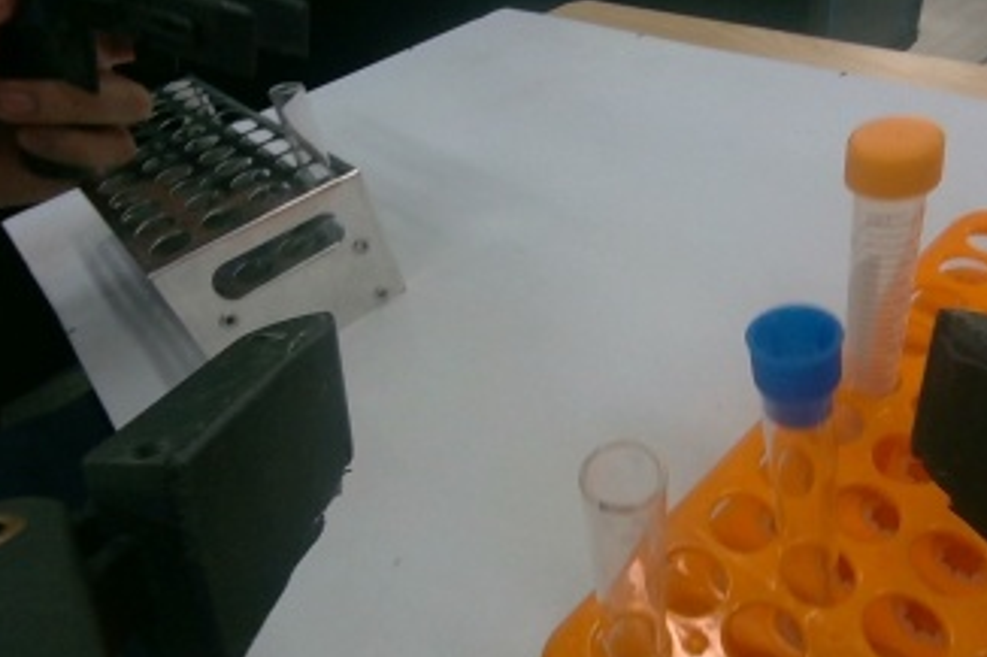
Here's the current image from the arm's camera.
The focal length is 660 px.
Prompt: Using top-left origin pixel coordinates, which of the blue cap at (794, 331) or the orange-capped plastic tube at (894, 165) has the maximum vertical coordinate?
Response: the blue cap

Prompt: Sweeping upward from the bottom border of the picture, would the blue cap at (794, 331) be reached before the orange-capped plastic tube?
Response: yes

